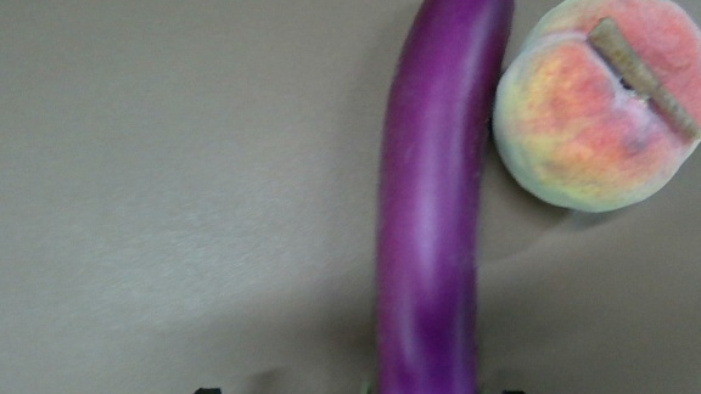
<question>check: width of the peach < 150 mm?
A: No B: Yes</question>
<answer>B</answer>
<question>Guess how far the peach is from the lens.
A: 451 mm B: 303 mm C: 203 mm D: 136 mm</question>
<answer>D</answer>
